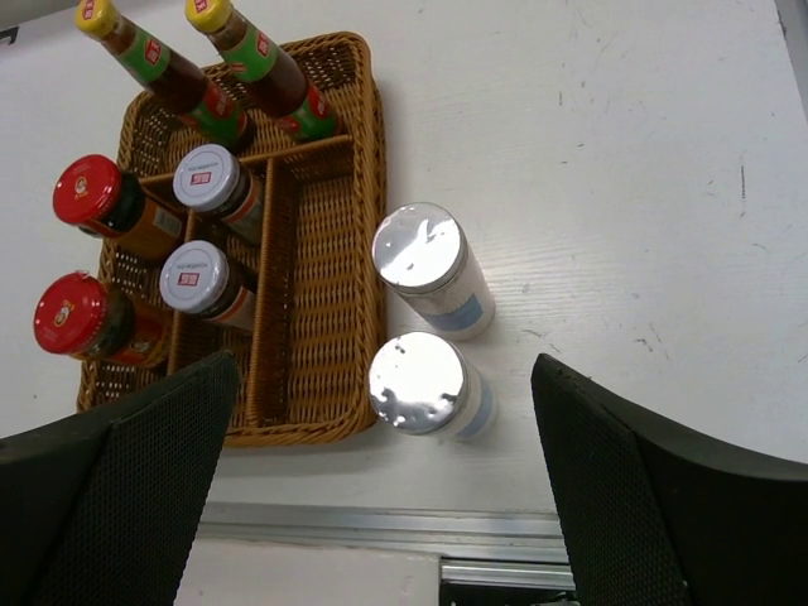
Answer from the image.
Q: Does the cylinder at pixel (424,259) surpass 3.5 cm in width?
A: yes
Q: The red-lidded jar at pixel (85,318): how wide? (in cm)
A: approx. 5.8 cm
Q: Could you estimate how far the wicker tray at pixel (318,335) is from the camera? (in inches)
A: approx. 18.2 in
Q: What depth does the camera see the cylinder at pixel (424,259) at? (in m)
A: approx. 0.299 m
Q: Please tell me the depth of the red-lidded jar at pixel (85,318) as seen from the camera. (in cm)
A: approx. 37.3 cm
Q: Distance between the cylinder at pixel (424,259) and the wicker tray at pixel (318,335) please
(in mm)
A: approx. 196 mm
